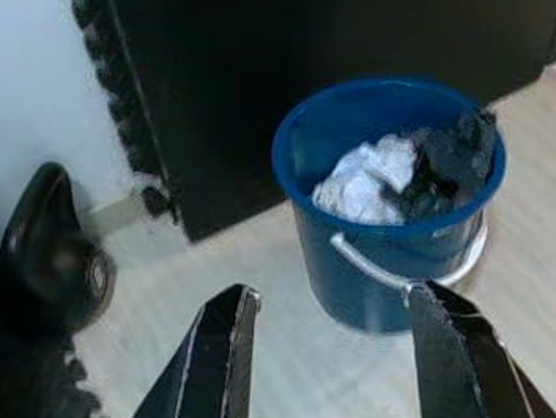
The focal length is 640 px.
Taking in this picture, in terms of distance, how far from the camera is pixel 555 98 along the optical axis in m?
1.306

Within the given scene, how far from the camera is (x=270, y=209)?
3.832 feet

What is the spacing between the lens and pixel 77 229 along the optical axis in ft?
3.300

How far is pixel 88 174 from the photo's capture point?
1.071 m

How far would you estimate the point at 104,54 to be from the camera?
2.942 feet

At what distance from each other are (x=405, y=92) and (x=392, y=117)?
4.7cm

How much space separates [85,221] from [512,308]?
2.338 feet

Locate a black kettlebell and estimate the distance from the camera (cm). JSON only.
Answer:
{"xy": [48, 248], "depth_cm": 92.0}

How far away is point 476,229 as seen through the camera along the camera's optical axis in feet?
2.766

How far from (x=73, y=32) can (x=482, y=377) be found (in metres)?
0.920

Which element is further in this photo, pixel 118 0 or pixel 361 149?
pixel 361 149

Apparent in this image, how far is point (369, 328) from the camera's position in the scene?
0.964m

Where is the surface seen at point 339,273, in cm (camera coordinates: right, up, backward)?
(8.1, -8.5, -86.0)

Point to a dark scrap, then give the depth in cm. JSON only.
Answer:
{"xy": [454, 155], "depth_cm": 86.9}

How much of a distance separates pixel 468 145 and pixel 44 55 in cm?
59.6

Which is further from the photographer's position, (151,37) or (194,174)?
(194,174)

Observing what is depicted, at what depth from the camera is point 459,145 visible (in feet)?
2.835

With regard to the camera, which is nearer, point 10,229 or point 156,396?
point 156,396

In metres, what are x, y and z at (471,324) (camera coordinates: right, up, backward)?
(0.027, -0.016, -0.092)
